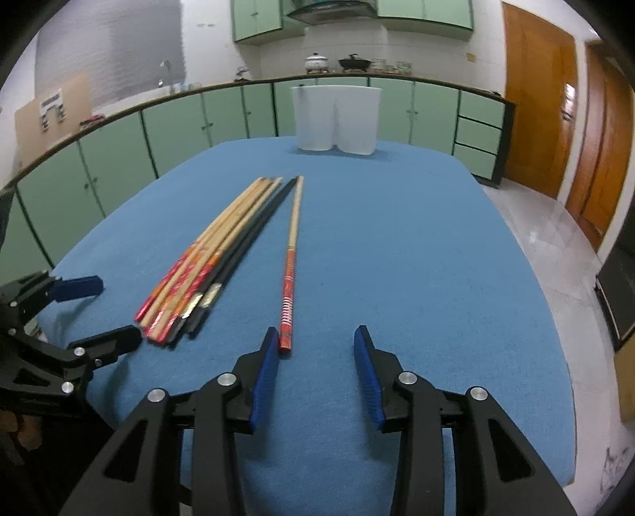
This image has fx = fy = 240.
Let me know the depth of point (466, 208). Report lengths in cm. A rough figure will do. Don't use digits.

Twenty-four centimetres.

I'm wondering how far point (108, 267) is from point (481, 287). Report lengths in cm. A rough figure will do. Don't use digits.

Thirty-four centimetres.

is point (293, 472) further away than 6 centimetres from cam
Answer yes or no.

Yes.

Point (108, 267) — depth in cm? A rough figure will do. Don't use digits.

Eighteen centimetres.

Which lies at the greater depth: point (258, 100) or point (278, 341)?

Point (258, 100).

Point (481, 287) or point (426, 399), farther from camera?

Point (481, 287).

